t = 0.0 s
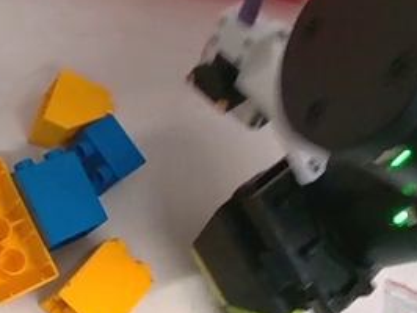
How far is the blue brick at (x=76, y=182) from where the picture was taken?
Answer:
29.4 cm
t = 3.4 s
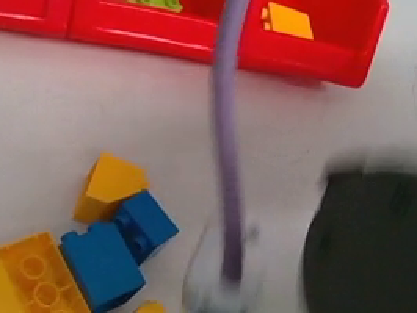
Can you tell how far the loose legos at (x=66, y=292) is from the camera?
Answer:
31.1 cm
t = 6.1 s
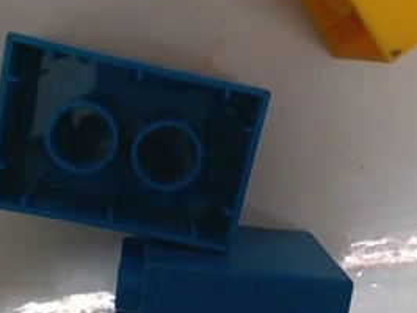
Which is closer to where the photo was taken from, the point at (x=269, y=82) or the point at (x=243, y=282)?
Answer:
the point at (x=243, y=282)
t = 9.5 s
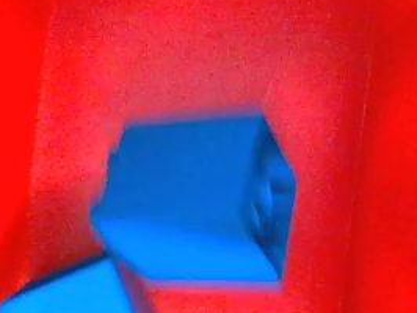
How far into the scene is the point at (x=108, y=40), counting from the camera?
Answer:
18.6 cm
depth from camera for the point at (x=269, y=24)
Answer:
18.7 cm
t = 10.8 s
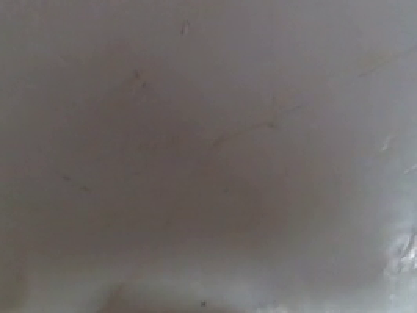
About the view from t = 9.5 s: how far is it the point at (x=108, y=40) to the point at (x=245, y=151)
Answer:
5.9 cm
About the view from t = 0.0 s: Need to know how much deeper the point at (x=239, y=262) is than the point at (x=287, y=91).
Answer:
10.2 cm
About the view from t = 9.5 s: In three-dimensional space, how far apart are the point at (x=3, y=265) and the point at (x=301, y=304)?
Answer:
8.8 cm
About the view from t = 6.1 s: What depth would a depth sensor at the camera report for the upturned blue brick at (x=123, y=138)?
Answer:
11.8 cm
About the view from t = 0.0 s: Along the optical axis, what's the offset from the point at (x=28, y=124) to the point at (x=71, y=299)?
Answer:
-5.1 cm
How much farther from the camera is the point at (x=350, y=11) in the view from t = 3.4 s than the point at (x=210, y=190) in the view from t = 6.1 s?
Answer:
38.8 cm
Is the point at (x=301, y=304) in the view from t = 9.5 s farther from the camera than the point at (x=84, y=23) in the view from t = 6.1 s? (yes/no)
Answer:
yes
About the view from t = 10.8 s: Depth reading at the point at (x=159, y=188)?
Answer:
10.6 cm
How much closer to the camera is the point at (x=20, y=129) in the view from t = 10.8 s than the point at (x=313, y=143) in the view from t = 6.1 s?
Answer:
3.8 cm
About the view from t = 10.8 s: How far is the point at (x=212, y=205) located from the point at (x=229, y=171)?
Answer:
0.7 cm
